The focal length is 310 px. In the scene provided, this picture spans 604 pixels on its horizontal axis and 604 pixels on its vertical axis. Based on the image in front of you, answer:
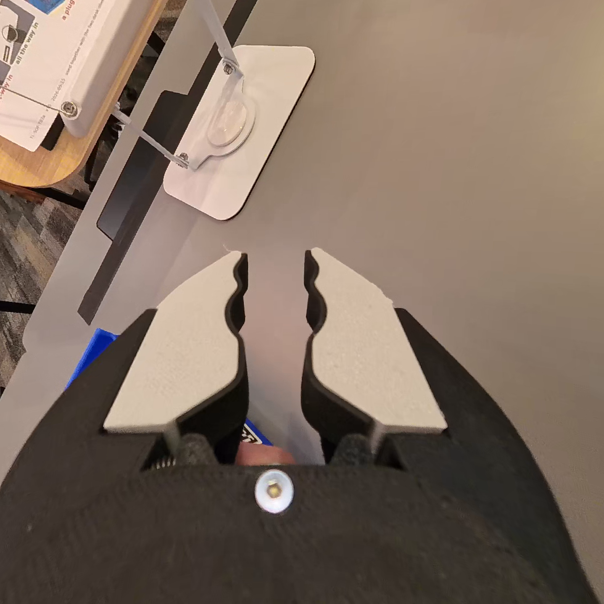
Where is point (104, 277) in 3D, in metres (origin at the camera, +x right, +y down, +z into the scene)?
(-0.312, -0.041, 0.456)

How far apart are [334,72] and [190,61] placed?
0.273 meters

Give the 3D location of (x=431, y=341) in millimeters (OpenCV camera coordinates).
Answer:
(34, 10, 86)

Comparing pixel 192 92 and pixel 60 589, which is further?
pixel 192 92

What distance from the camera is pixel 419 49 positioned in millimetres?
283

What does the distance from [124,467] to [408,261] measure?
0.816 ft

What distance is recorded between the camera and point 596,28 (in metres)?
0.227

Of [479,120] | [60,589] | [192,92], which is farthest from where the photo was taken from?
[192,92]

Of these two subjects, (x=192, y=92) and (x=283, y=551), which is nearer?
(x=283, y=551)

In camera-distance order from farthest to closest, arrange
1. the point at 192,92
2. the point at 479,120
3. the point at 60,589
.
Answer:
the point at 192,92 > the point at 479,120 > the point at 60,589

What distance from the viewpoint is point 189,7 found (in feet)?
1.527

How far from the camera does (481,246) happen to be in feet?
0.795

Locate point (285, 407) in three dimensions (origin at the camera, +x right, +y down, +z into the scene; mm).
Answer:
(-17, 96, 294)

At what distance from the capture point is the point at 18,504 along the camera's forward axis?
1.96 inches

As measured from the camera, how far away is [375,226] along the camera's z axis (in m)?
0.280

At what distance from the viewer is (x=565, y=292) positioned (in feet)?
0.717

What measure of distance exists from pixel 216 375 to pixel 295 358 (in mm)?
227

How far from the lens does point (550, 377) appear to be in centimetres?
21.7

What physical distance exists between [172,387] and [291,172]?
1.006 ft

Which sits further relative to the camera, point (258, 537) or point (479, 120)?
point (479, 120)

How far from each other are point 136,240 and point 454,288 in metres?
0.419

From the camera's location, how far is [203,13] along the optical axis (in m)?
0.292

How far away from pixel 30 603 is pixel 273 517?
0.032m
